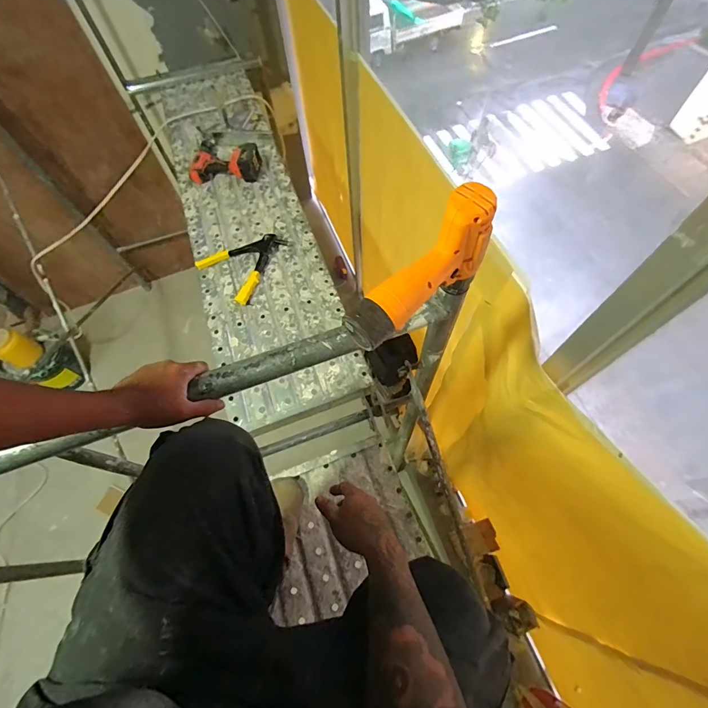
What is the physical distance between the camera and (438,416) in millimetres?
1476

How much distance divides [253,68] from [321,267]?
1.153 metres

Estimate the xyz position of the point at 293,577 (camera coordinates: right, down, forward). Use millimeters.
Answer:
(-125, 462, 758)

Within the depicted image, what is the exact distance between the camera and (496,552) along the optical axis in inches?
56.48

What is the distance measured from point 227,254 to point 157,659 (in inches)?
39.42

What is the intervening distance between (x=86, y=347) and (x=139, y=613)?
2.324 m

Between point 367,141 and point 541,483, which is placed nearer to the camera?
point 541,483

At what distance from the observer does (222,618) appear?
39.9cm

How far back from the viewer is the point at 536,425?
2.575ft

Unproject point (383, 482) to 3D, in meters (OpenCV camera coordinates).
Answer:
(0.066, 0.290, 0.827)

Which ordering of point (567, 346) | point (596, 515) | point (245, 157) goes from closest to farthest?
1. point (567, 346)
2. point (596, 515)
3. point (245, 157)

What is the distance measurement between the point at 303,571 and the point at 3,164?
2.076m

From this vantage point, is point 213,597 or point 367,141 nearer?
point 213,597

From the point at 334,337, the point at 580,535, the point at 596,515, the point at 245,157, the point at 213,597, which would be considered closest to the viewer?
the point at 213,597

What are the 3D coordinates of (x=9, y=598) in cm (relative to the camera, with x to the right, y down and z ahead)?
(-177.9, 126.6, 189.6)

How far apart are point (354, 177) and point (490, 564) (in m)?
1.721

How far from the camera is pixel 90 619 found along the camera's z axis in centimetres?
37.9

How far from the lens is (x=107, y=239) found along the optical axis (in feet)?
7.183

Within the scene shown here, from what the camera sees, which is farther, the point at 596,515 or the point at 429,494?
the point at 429,494

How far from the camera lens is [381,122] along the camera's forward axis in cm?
112.9

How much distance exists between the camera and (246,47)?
5.585ft

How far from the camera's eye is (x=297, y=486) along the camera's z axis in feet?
2.650

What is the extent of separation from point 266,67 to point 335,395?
5.404 feet
